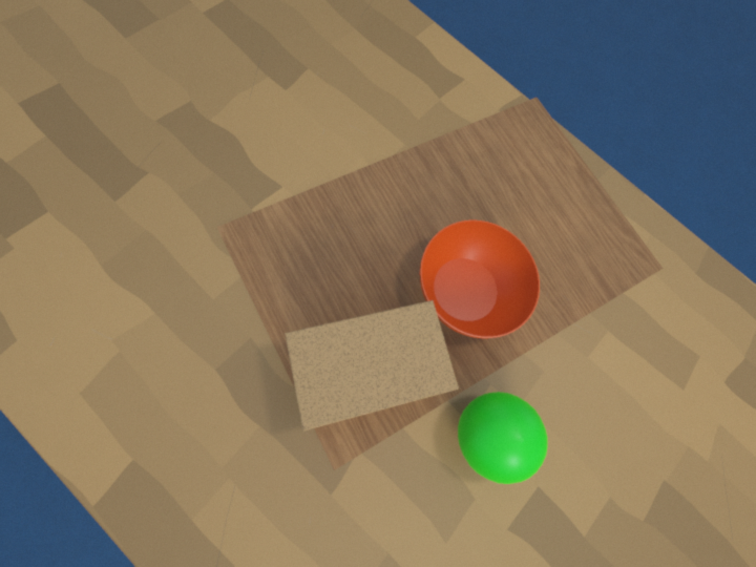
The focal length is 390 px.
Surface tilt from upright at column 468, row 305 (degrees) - 90 degrees
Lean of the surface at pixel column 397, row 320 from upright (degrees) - 90 degrees
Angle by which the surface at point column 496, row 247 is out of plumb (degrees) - 31 degrees
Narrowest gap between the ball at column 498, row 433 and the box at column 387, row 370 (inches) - 0.9 in
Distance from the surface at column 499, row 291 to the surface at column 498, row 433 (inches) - 5.9 in
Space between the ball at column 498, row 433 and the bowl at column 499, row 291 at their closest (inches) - 1.8 in
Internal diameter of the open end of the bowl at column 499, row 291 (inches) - 4.4 in
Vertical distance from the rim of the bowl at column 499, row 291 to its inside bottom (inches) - 1.6 in
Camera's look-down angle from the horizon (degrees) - 71 degrees
